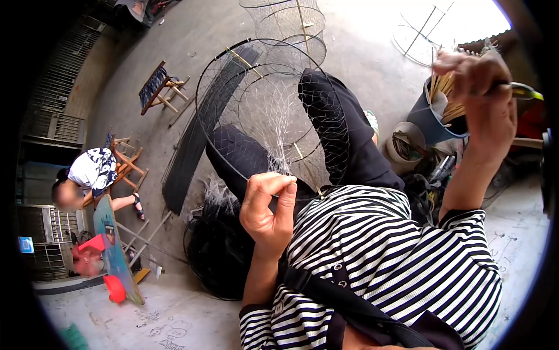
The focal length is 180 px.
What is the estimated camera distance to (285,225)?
216mm

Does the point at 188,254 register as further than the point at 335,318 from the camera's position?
Yes

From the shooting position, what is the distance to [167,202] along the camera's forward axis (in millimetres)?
1015

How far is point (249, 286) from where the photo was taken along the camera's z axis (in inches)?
11.60

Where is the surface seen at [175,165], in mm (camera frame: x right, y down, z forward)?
(-679, -57, 1013)

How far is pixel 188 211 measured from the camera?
0.95 meters

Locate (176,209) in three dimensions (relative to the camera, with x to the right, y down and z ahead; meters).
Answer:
(-0.671, 0.222, 0.992)

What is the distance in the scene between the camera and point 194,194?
0.96 meters

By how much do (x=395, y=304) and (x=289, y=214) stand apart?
0.17 m

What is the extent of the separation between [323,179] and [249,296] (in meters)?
0.38

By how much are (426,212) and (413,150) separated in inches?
10.57

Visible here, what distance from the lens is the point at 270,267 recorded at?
10.45 inches

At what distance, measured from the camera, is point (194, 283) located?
852mm

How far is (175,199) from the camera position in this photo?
99.6 centimetres

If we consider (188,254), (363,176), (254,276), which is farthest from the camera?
(188,254)

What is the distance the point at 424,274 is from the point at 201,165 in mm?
1054

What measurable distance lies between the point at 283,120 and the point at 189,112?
103.2 cm

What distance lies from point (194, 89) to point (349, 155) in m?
1.12

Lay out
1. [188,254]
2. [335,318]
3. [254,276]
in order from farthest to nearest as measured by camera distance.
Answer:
[188,254] → [254,276] → [335,318]

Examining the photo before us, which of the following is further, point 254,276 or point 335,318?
point 254,276

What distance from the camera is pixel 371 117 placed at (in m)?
0.69

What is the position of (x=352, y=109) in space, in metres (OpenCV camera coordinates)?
(0.171, -0.156, 0.388)
